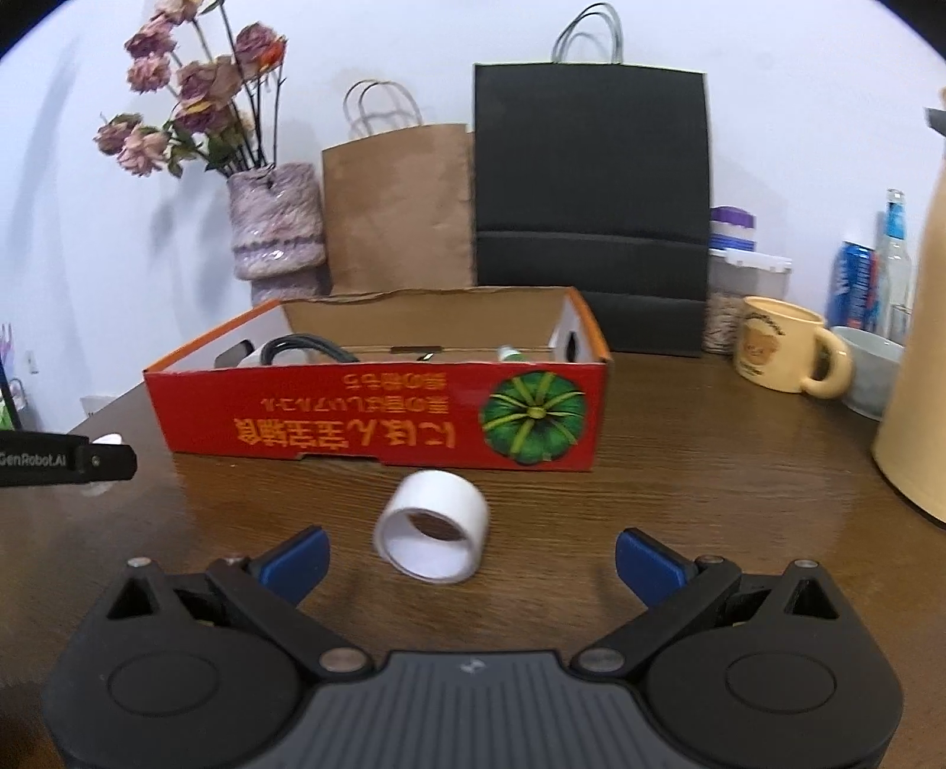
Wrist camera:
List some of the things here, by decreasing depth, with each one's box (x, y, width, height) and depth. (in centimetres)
brown paper bag: [323, 81, 152, 213]; 48.7 cm
stone flower vase: [228, 163, 103, 143]; 46.4 cm
clear plastic container: [702, 249, 89, 106]; 40.3 cm
black paper bag: [475, 63, 235, 293]; 38.9 cm
yellow mug: [734, 296, 119, 103]; 34.3 cm
dried pink flower: [173, 101, 61, 33]; 34.0 cm
black cable: [260, 333, 99, 33]; 33.3 cm
red cardboard box: [144, 287, 466, 183]; 23.5 cm
white tape roll: [374, 470, 115, 114]; 17.7 cm

